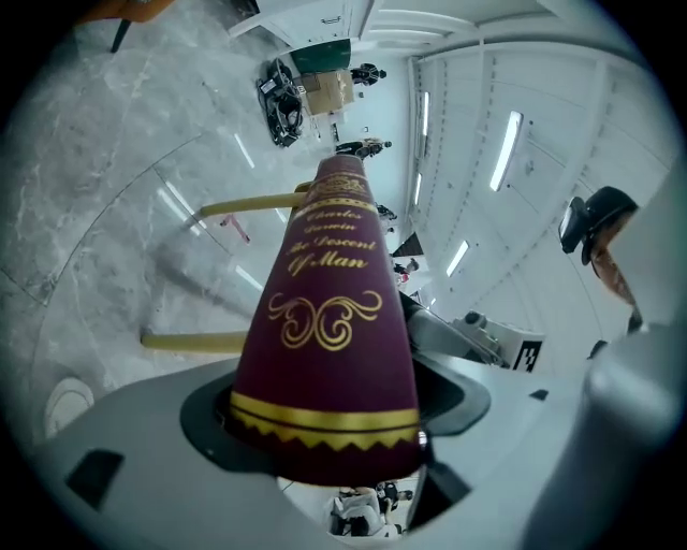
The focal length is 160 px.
Along the viewing direction, how far away is pixel (463, 290)?
3.30 meters
distance from camera to pixel (470, 221)?
2.81 meters
camera to pixel (251, 262) distance pls
0.67 meters
